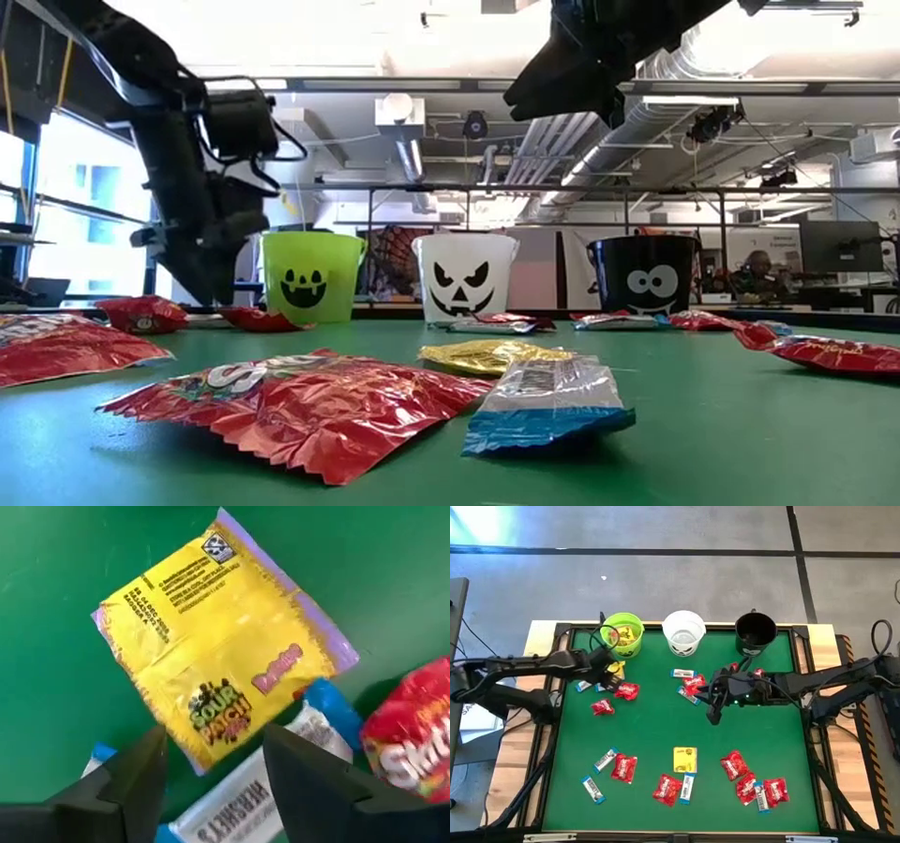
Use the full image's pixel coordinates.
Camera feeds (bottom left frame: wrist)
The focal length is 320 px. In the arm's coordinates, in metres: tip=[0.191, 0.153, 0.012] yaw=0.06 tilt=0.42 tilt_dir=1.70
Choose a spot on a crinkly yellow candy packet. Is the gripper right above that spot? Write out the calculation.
Crinkly yellow candy packet: at (224, 648)
Spot straight below the gripper: (218, 737)
Gap right in the image ≈ 0.002 m
Gap up in the image ≈ 0.033 m
Image right, in the arm's axes = (cos(yaw), sin(yaw)) = (cos(0.06), sin(0.06)) = (0.998, 0.060)
Image up, in the arm's axes = (-sin(yaw), cos(yaw)) = (-0.060, 0.998)
Move = gap right * image right + gap up * image up = 0.002 * (0.998, 0.060) + 0.033 * (-0.060, 0.998) = (0.000, 0.033) m
Goal = tip + move = (0.191, 0.153) + (0.000, 0.033) = (0.191, 0.186) m
Length of the move = sqrt(0.000^2 + 0.033^2) = 0.033 m
Lined up (within 0.02 m)? 0.033 >= 0.02, so no
